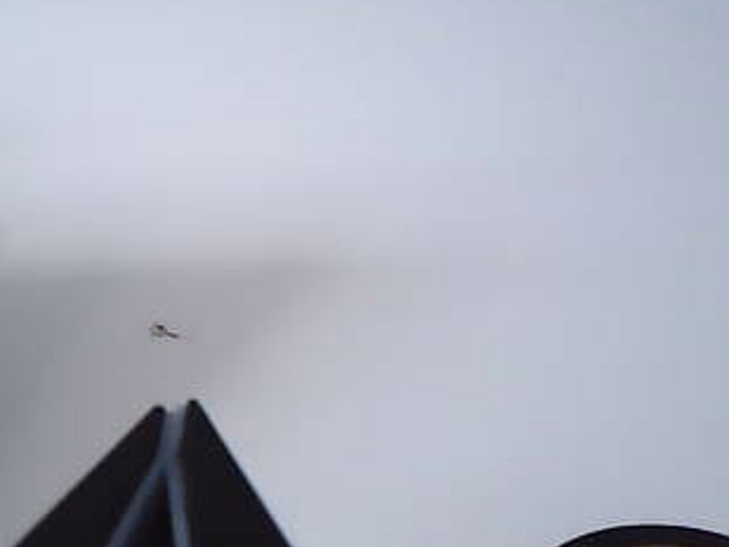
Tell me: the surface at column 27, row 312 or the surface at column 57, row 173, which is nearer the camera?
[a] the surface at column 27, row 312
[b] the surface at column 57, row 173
a
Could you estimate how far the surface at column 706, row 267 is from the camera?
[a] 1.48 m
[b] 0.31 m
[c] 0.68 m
b
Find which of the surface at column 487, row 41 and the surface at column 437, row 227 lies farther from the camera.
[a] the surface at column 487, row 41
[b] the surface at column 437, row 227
a
